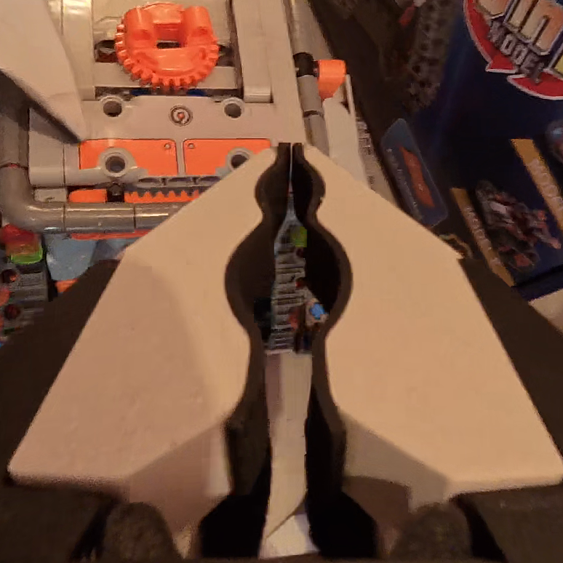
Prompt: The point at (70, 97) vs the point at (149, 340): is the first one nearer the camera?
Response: No.

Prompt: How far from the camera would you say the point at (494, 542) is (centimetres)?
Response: Estimated at 6.2 cm.

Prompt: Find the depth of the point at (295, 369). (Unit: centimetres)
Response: Close to 26.4 cm.

